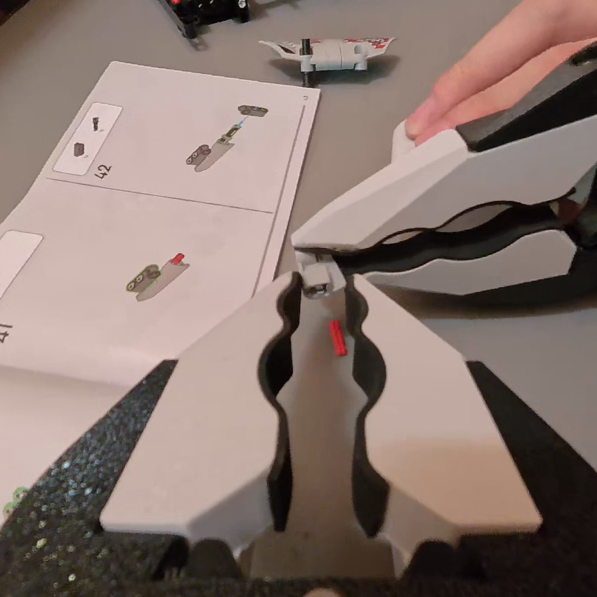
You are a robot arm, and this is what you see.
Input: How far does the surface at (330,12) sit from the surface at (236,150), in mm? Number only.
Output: 148
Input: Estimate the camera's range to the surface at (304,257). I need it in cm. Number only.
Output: 16
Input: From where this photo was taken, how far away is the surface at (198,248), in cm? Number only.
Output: 20
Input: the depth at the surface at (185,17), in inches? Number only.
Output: 11
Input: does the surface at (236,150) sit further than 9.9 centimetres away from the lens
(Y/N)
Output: Y
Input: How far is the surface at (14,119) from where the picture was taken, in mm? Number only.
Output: 248
